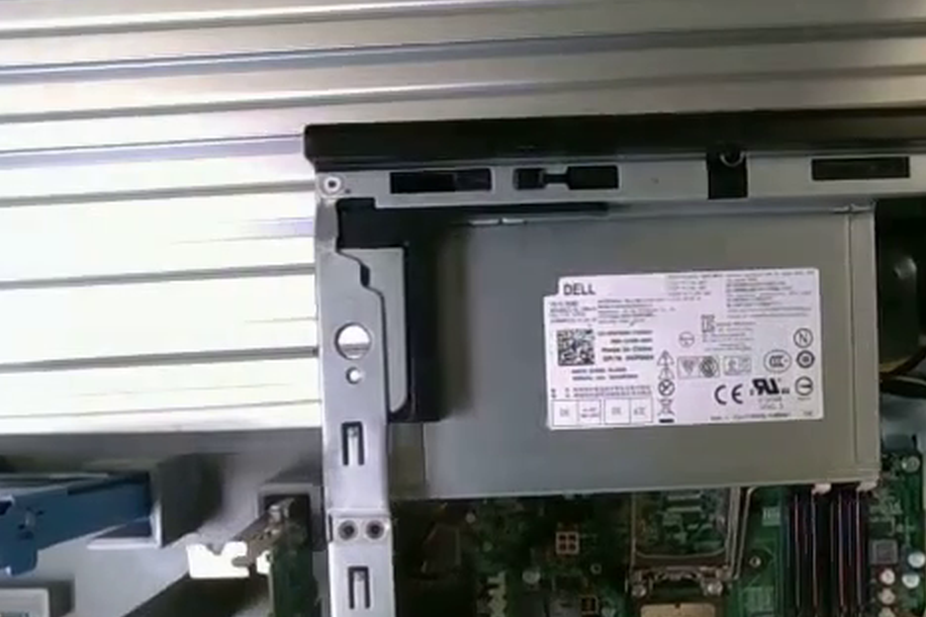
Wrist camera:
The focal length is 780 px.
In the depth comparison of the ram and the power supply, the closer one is the power supply.
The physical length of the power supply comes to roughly 0.12 metres.
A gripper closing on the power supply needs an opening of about 0.08 metres.
